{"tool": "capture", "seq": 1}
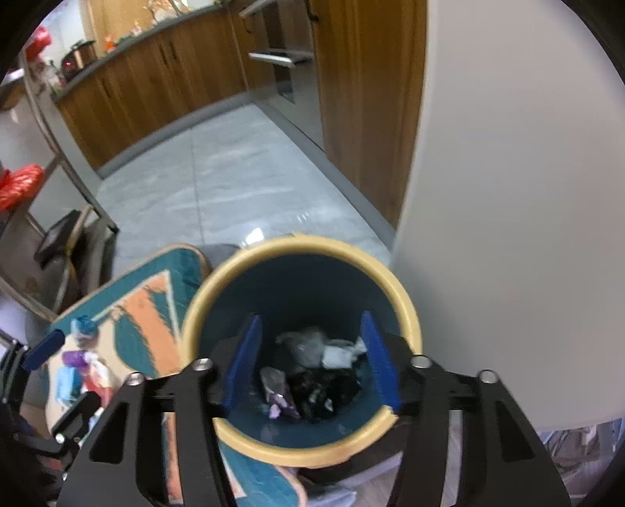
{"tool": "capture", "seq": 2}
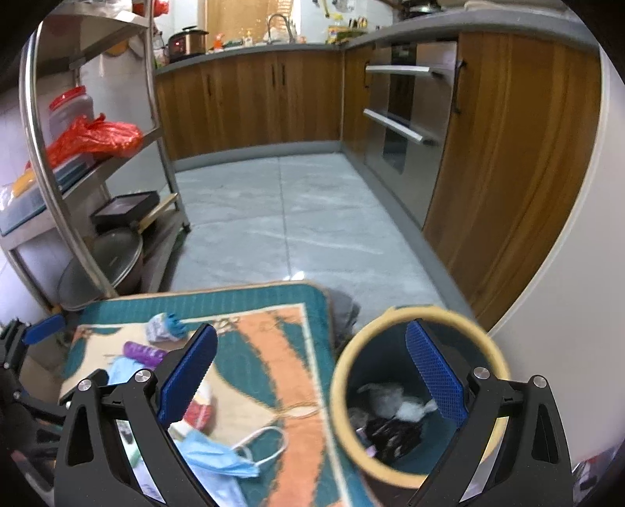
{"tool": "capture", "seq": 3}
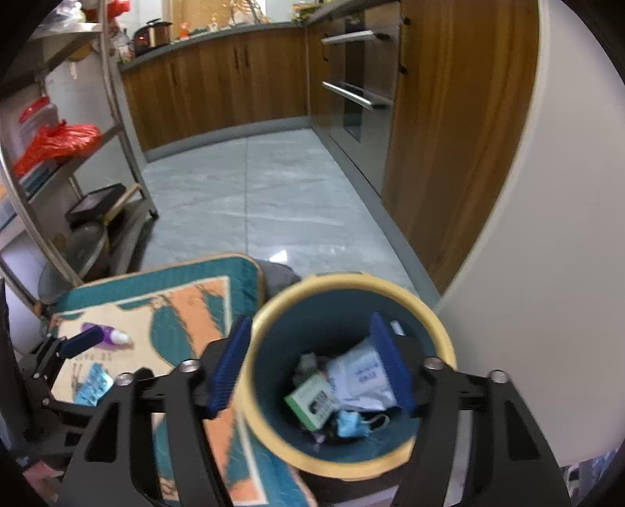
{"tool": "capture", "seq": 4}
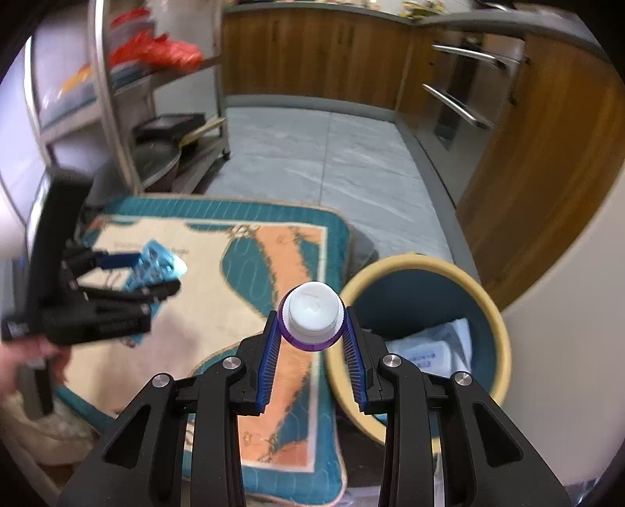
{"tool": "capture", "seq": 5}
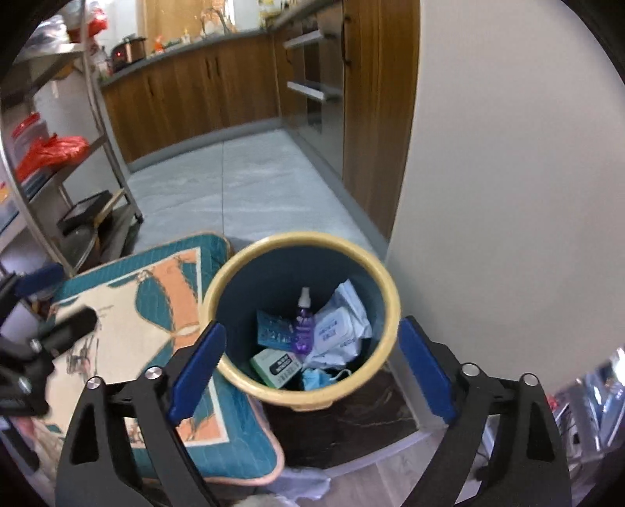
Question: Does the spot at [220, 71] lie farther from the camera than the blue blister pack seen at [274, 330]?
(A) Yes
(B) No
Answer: A

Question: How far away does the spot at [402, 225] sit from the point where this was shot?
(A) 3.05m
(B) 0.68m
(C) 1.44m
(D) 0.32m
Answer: D

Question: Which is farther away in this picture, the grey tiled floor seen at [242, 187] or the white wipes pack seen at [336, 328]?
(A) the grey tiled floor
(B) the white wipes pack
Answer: A

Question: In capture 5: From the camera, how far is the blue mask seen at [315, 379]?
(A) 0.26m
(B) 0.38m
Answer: B

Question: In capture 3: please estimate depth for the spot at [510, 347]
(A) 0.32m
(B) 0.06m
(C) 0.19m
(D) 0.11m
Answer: C

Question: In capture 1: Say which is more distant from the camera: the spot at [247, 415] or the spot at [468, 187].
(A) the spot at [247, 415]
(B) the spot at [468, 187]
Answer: A

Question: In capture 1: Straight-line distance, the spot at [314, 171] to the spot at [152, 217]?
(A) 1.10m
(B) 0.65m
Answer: B

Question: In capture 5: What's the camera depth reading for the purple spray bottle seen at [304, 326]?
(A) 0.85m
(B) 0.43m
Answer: B

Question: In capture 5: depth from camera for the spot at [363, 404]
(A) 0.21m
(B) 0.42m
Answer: B

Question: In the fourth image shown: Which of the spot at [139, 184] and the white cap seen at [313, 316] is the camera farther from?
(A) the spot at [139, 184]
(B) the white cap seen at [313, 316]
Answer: A

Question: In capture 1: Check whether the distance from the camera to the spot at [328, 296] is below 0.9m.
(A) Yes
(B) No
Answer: A

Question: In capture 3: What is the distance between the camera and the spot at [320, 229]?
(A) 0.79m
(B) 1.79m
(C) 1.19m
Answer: A

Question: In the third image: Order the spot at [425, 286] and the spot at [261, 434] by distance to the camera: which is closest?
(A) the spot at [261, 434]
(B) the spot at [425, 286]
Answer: A

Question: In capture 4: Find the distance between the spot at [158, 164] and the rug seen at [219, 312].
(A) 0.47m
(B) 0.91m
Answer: A

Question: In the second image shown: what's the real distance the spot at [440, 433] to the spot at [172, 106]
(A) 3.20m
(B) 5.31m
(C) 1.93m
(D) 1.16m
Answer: C

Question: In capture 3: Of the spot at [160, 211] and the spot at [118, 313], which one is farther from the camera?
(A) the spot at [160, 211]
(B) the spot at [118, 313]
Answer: A

